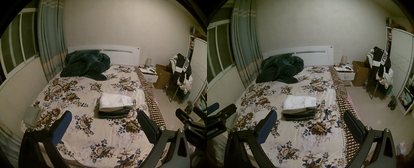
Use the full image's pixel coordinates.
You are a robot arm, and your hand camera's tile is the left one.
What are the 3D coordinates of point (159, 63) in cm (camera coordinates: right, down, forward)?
(159.4, -72.0, 184.8)

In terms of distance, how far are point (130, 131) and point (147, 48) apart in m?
1.951

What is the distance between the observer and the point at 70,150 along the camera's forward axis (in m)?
0.487

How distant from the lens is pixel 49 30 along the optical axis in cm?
99.3

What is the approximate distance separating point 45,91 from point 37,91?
0.381 m

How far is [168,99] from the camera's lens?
1646 millimetres

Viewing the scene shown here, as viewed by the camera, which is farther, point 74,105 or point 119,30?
point 119,30

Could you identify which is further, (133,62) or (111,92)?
(133,62)

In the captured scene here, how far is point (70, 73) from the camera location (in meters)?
1.345

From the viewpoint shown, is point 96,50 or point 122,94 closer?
point 122,94

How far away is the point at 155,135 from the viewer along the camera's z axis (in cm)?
6.9

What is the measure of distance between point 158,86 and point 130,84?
4.370 ft

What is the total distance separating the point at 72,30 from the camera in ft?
4.956

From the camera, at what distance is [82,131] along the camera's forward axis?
0.641m

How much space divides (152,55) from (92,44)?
1614mm

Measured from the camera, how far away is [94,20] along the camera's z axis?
1355 millimetres

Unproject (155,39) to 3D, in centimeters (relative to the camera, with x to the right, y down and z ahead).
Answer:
(133.4, -126.0, 144.5)
